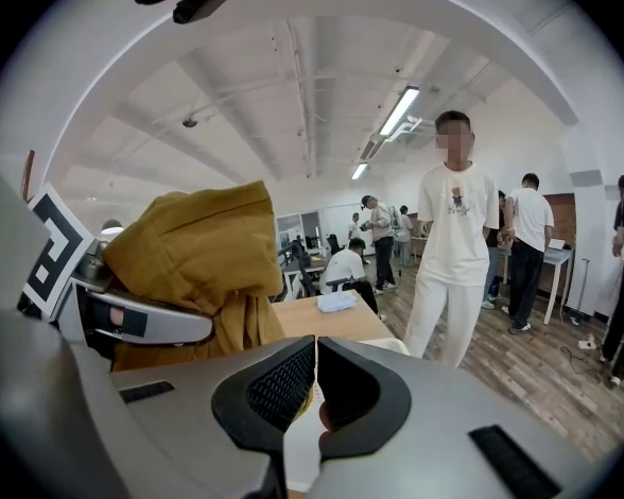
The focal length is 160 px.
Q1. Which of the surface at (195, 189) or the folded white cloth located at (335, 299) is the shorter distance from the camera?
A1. folded white cloth located at (335, 299)

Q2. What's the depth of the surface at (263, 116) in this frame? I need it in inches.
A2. 93.6

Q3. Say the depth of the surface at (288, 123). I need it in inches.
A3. 106.6

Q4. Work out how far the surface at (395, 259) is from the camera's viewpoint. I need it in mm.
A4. 4428

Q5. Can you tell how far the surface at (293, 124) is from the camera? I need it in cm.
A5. 275.4

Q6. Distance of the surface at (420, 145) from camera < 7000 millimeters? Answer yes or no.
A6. yes

